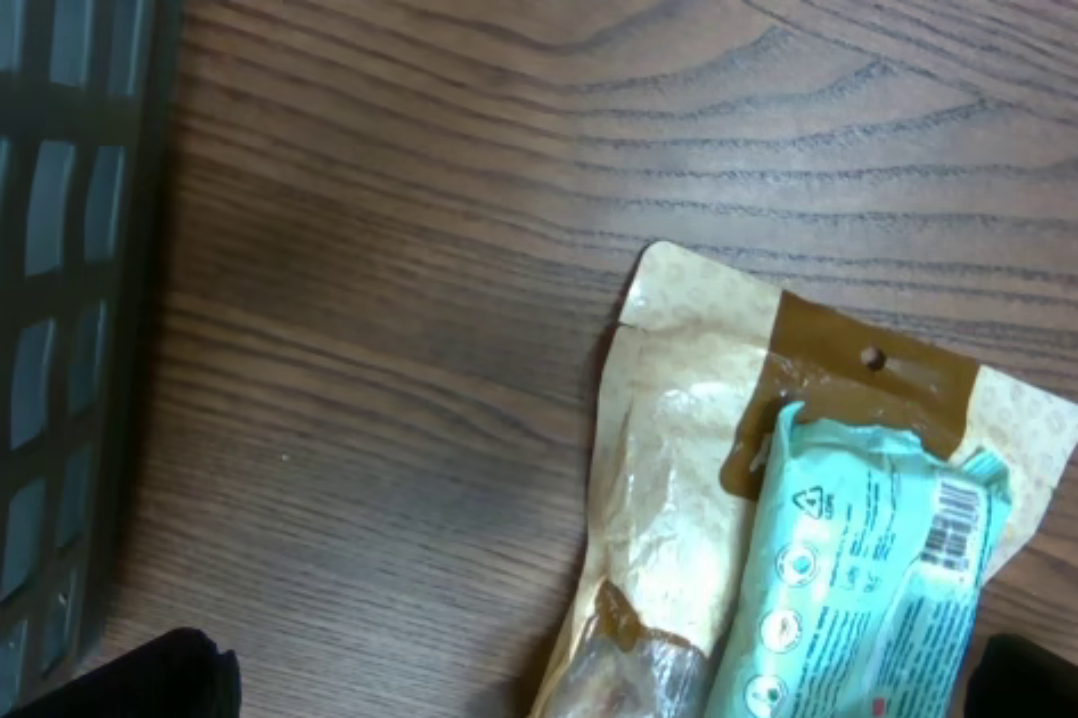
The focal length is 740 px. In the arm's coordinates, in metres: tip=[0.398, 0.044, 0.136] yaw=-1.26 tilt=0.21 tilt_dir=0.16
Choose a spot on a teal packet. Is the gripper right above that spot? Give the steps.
Teal packet: pixel (880, 520)
Going straight down, the gripper lands at: (561, 407)
Offset right in the picture ≈ 0.087 m
Offset up in the picture ≈ -0.022 m
Picture right, in the arm's axes = (cos(yaw), sin(yaw)) = (cos(-1.26), sin(-1.26)) = (0.306, -0.952)
Picture up, in the arm's axes = (-sin(yaw), cos(yaw)) = (0.952, 0.306)
Move = offset right * picture right + offset up * picture up = 0.087 * (0.306, -0.952) + (-0.022) * (0.952, 0.306) = (0.006, -0.090) m
Goal = tip + move = (0.398, 0.044) + (0.006, -0.090) = (0.404, -0.046) m
Length of the move = sqrt(0.006^2 + (-0.090)^2) = 0.090 m
Lined up (within 0.02 m)? 0.090 >= 0.02, so no
